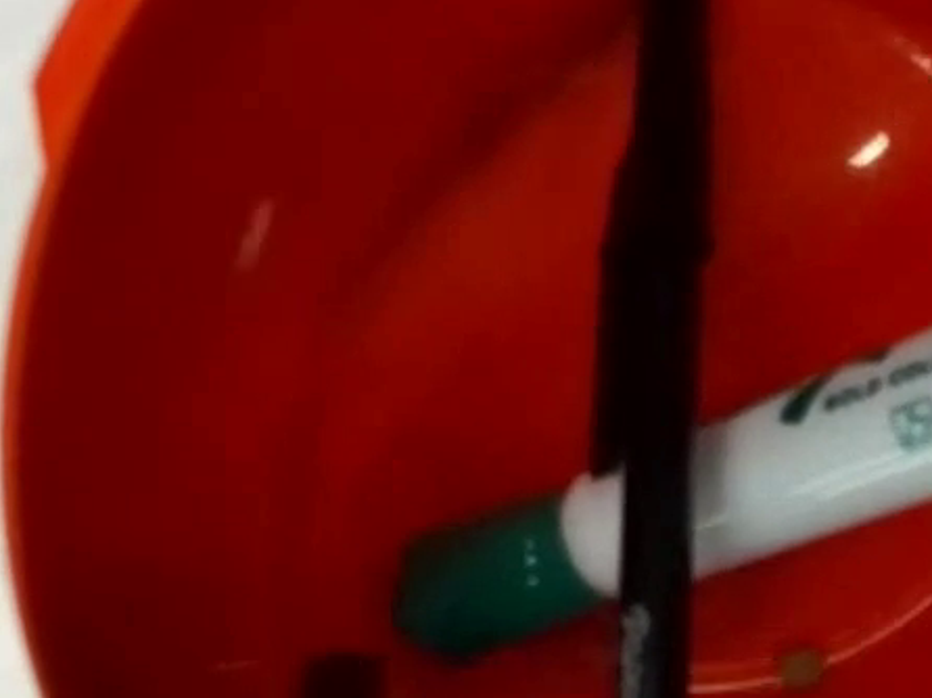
<question>What does the green-capped marker at <494, 588> measure across? Give it in inches.</question>
<answer>0.6</answer>
